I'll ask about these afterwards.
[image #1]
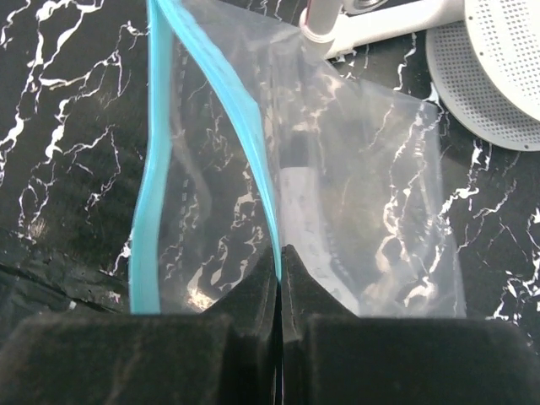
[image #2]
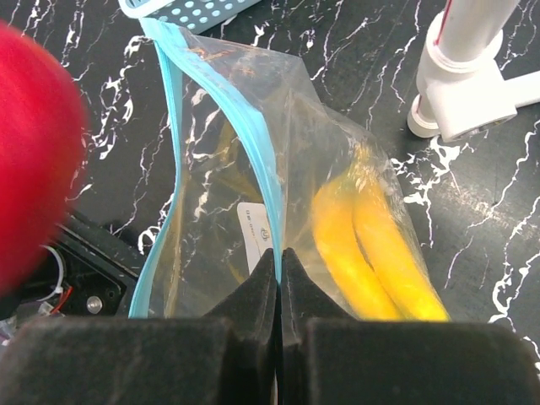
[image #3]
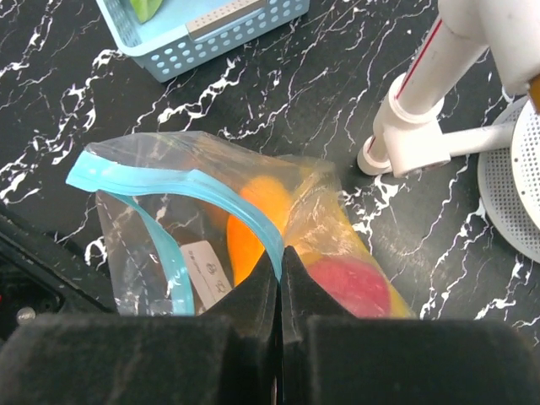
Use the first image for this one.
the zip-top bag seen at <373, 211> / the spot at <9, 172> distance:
13 in
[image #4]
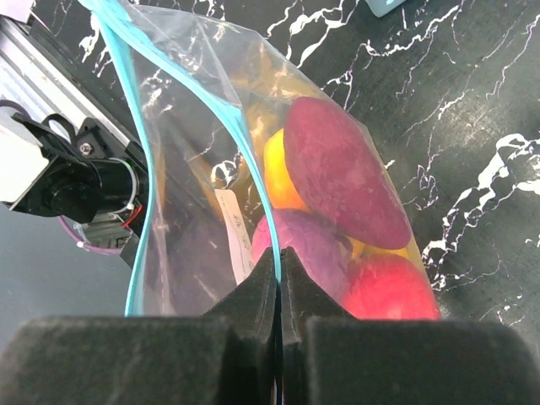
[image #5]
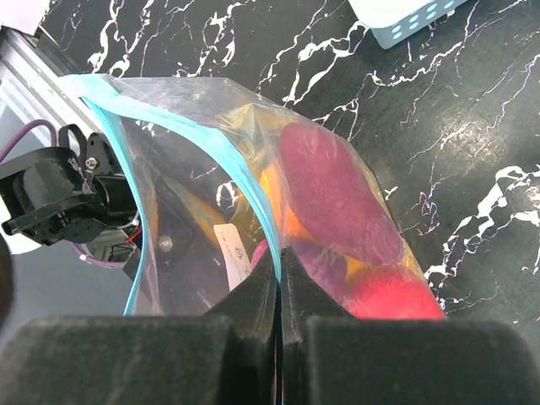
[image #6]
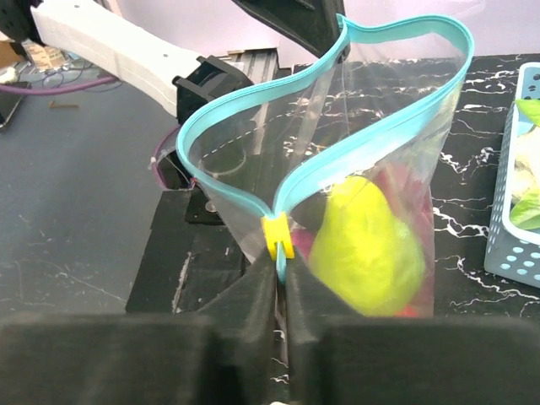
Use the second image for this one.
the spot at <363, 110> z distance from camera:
14 in
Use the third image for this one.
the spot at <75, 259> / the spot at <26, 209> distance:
3 in
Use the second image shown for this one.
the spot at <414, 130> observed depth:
13 in
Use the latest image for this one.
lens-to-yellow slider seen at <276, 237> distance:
5 in
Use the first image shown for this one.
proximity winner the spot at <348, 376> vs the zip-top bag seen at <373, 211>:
The spot at <348, 376>
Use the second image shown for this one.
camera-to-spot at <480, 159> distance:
13 in
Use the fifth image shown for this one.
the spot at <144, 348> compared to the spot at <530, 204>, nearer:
The spot at <144, 348>
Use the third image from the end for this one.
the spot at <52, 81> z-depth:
20 in
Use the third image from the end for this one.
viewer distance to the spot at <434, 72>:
12 in
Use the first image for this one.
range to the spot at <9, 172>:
12 in
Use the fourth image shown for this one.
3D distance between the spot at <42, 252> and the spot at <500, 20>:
24 in
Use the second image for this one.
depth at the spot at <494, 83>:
7 in
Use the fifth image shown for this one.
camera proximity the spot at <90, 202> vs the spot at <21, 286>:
The spot at <90, 202>
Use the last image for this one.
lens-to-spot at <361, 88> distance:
9 in
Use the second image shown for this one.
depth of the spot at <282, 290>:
4 in
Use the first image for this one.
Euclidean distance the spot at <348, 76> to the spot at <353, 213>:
5 in
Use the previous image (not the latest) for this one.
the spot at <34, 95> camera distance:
21 in
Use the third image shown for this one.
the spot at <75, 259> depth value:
16 in
